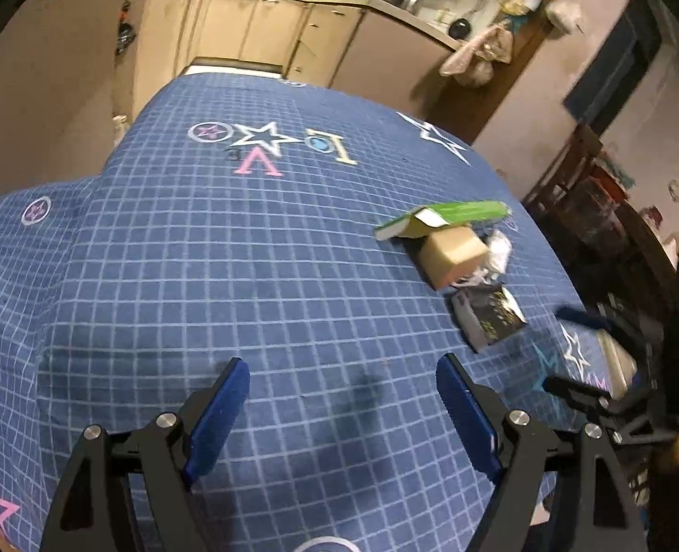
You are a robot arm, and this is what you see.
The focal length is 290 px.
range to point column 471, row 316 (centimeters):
17.8
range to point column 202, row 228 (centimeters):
15.6
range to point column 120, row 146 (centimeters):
17.3
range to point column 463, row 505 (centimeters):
10.6
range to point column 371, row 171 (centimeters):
27.4
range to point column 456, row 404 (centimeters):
8.9
